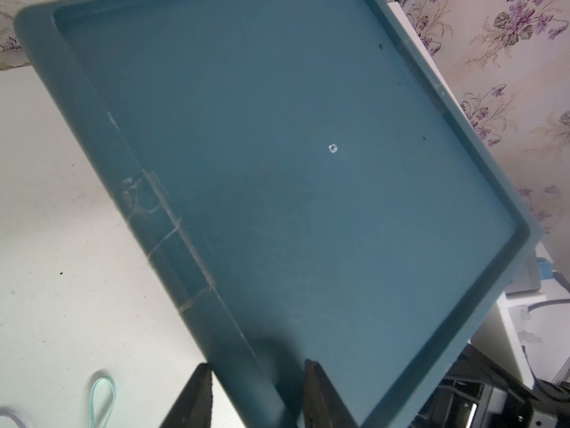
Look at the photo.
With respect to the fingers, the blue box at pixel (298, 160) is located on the right.
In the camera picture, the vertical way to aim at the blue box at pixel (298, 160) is up.
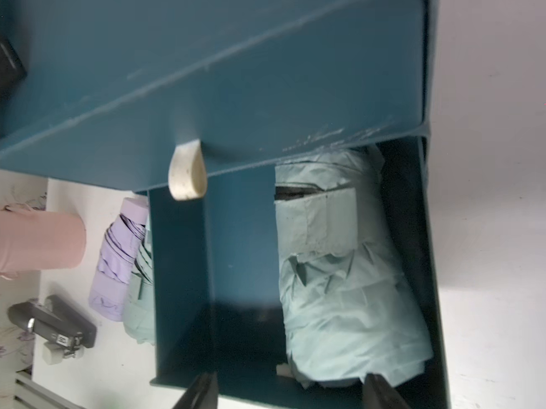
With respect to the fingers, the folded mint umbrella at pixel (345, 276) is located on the right.
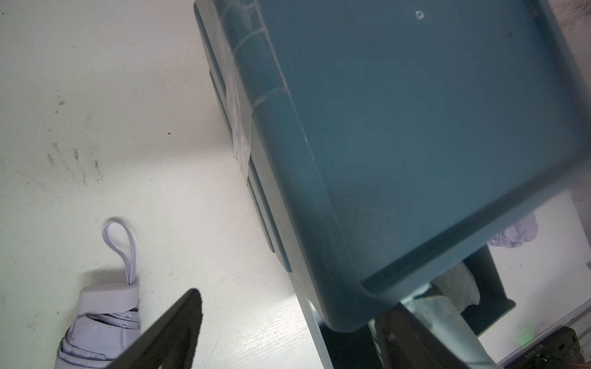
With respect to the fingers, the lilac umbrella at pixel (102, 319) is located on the left.
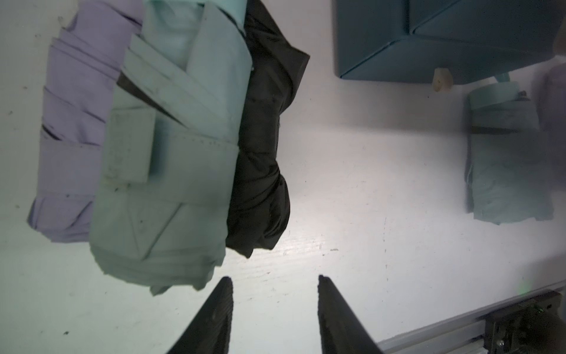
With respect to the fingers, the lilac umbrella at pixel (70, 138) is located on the left.
